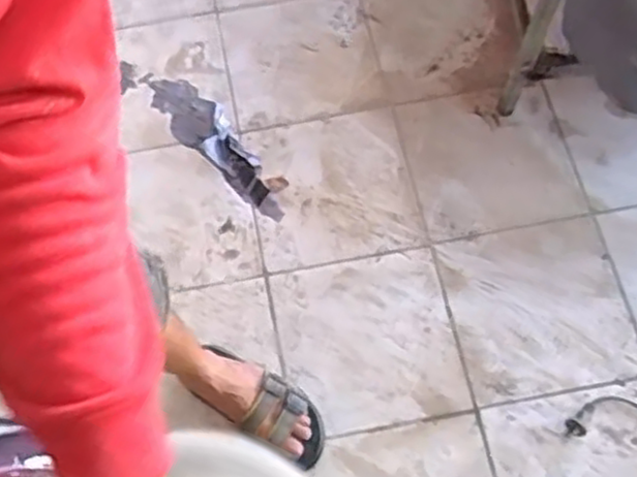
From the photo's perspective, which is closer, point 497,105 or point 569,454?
point 569,454

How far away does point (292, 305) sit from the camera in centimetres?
129.8

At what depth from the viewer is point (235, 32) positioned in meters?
1.51

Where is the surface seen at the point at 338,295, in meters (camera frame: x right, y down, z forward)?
(0.035, 0.099, 1.309)

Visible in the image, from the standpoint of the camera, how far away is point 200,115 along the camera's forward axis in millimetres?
1436

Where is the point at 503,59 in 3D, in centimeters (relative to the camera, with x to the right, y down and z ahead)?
(35.9, -34.9, 149.0)

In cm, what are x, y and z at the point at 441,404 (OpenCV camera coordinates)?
(19.8, 26.8, 123.4)

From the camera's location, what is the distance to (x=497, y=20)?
1.52 metres

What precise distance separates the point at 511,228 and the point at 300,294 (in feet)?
1.29

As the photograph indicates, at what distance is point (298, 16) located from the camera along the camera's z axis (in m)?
1.52

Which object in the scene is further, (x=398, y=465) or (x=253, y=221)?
(x=253, y=221)

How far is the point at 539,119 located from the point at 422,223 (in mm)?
307

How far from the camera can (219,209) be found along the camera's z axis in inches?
53.73

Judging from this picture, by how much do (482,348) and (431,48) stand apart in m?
0.61

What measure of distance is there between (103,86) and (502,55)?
1.27 meters

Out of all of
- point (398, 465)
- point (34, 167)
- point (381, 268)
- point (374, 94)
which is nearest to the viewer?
point (34, 167)

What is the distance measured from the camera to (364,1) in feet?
5.08

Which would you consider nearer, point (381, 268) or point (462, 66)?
point (381, 268)

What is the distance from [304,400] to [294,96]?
594mm

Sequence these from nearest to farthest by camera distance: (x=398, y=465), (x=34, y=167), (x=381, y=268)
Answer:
(x=34, y=167)
(x=398, y=465)
(x=381, y=268)

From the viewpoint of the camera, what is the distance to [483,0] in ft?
5.15

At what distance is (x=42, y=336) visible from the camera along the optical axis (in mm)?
324

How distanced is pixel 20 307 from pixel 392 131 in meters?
1.16
